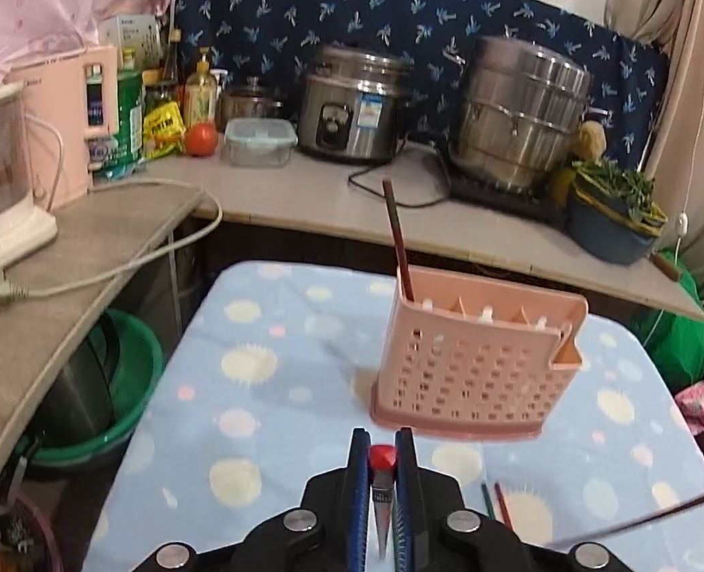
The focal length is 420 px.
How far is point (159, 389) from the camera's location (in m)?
0.38

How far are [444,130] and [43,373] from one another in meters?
1.15

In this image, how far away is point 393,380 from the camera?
0.35m

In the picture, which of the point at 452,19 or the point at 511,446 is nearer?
the point at 511,446

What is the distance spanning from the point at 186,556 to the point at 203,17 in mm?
1291

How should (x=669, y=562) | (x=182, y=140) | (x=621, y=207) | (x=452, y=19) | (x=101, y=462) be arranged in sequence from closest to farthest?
(x=669, y=562) < (x=101, y=462) < (x=621, y=207) < (x=182, y=140) < (x=452, y=19)

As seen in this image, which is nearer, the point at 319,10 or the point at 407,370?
the point at 407,370

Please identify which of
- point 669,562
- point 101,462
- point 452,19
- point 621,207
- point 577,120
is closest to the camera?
point 669,562

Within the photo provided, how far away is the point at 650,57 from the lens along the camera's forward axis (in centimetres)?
85.6

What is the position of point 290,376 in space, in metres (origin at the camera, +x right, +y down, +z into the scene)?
(-0.064, 0.093, 0.424)

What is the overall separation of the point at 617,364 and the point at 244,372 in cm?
51.2

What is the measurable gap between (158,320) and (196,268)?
0.14 m

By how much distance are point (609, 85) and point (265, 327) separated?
113.3 centimetres

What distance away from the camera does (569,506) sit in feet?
1.03

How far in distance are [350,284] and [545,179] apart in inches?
20.94

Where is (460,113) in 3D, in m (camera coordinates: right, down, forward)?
(0.225, -0.377, 0.822)

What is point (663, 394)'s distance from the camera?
47.3cm

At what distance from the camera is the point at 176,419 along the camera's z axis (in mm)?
354

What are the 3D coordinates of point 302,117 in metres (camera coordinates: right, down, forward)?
(-0.116, -0.383, 0.884)

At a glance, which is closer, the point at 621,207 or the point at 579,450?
the point at 579,450

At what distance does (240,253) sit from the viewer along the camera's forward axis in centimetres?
78.5

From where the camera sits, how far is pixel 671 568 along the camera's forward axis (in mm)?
244

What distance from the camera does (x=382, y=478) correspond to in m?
0.11
